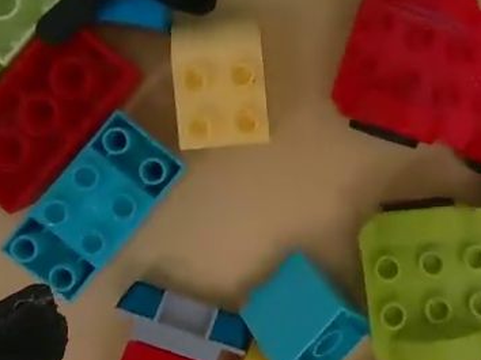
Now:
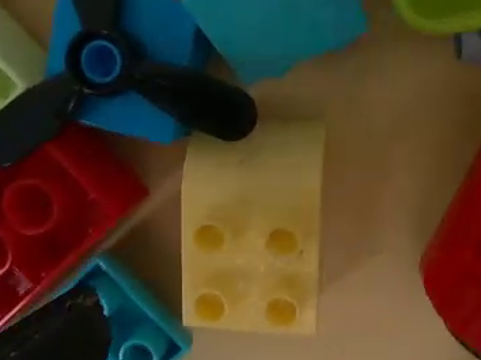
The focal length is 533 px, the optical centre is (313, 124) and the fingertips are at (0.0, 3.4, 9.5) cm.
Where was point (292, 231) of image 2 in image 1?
[247, 67]
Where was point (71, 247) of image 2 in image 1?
[100, 106]
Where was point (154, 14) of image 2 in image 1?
out of view
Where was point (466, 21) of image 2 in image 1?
out of view
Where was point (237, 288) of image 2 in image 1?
[215, 113]
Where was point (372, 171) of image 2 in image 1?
[292, 46]
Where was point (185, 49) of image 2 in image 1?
out of view
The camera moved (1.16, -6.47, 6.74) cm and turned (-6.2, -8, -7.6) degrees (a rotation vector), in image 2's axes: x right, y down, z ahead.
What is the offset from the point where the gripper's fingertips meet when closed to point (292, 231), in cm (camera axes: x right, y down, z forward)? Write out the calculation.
In image 1: (247, 67)
Lens distortion: small
Corrected for the turn = (247, 67) rotated by (6.2, 8, 7.6) degrees = (333, 5)
Parallax in y = 5 - 231 = -226 px
Pixels from centre = 5 - 124 = -119 px
Depth = (focal length × move down - pixels from centre × move ahead) / parallax = (533 × (-6.47) - (-119) × 6.74) / (-226) = (-3448.51 - (-802.06)) / (-226) = -2646.45 / (-226) = 11.7 cm
Right of the camera = (x - centre x) × depth / focal length = (292 - 313) × 11.7 / 533 = -0.5 cm
Down from the camera = (y - centre y) × depth / focal length = (231 - 124) × 11.7 / 533 = 2.3 cm
From the fingertips = (right, down, depth) - fingertips = (-0.5, 2.3, 11.7) - (0.0, 3.4, 9.5) = (-0.5, -1.1, 2.2) cm
Between the fingers? no
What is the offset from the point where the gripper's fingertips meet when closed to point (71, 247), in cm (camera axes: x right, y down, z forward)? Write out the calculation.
In image 1: (100, 106)
Lens distortion: small
Corrected for the turn = (100, 106) rotated by (6.2, 8, 7.6) degrees = (188, 28)
Parallax in y = 28 - 247 = -219 px
Pixels from centre = 28 - 124 = -96 px
Depth = (focal length × move down - pixels from centre × move ahead) / parallax = (533 × (-6.47) - (-96) × 6.74) / (-219) = (-3448.51 - (-647.04)) / (-219) = -2801.47 / (-219) = 12.8 cm
Right of the camera = (x - centre x) × depth / focal length = (71 - 313) × 12.8 / 533 = -5.8 cm
Down from the camera = (y - centre y) × depth / focal length = (247 - 124) × 12.8 / 533 = 3.0 cm
From the fingertips = (right, down, depth) - fingertips = (-5.8, 3.0, 12.8) - (0.0, 3.4, 9.5) = (-5.8, -0.4, 3.3) cm
Between the fingers? no
